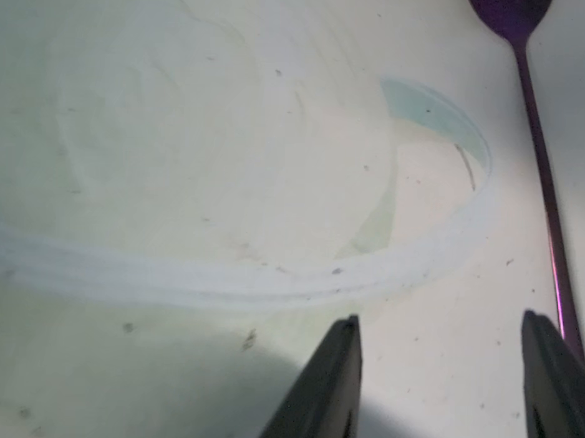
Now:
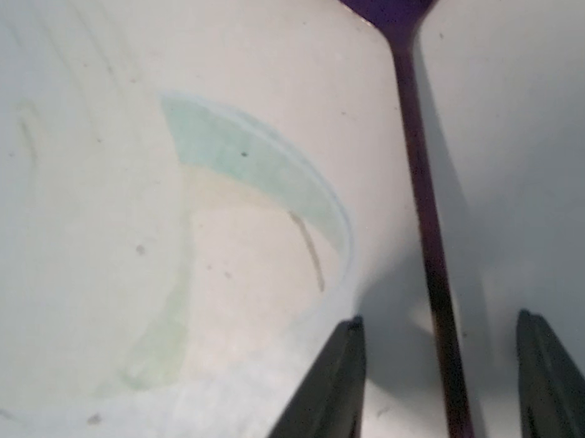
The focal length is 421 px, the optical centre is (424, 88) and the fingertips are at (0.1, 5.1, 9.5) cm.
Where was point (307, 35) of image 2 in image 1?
[464, 43]
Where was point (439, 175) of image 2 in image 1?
[544, 119]
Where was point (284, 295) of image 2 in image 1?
[451, 194]
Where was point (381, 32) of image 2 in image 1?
[508, 41]
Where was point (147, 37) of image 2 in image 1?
[371, 44]
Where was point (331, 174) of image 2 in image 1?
[479, 122]
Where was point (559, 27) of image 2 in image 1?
out of view
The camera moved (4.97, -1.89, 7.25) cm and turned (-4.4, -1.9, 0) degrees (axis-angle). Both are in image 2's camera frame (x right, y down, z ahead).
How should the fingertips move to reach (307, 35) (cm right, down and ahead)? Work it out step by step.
Match in image 1: (464, 43)
Lens distortion: small
Corrected for the turn = (464, 43) rotated by (4.4, 1.9, 0) degrees = (479, 10)
Shift in x = 479 - 307 = 172 px
Pixels from centre = 479 - 424 = 55 px
Depth = (focal length * move right - pixels from centre * move ahead) / shift = (421 * 4.97 - 55 * 7.25) / 172 = (2092.37 - 398.75) / 172 = 1693.62 / 172 = 9.8 cm
Right of the camera = (x - centre x) * depth / focal length = (307 - 424) * 9.8 / 421 = -2.7 cm
Down from the camera = (y - centre y) * depth / focal length = (35 - 88) * 9.8 / 421 = -1.2 cm
From the fingertips = (right, down, depth) - fingertips = (-2.7, -1.2, 9.8) - (0.1, 5.1, 9.5) = (-2.8, -6.3, 0.3) cm
Between the fingers? no
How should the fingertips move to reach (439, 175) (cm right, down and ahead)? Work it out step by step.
Match in image 1: (544, 119)
Lens distortion: small
Corrected for the turn = (544, 119) rotated by (4.4, 1.9, 0) degrees = (559, 87)
Shift in x = 559 - 439 = 120 px
Pixels from centre = 559 - 424 = 135 px
Depth = (focal length * move right - pixels from centre * move ahead) / shift = (421 * 4.97 - 135 * 7.25) / 120 = (2092.37 - 978.75) / 120 = 1113.62 / 120 = 9.3 cm
Right of the camera = (x - centre x) * depth / focal length = (439 - 424) * 9.3 / 421 = 0.3 cm
Down from the camera = (y - centre y) * depth / focal length = (175 - 88) * 9.3 / 421 = 1.9 cm
From the fingertips = (right, down, depth) - fingertips = (0.3, 1.9, 9.3) - (0.1, 5.1, 9.5) = (0.2, -3.2, -0.2) cm
Between the fingers? no
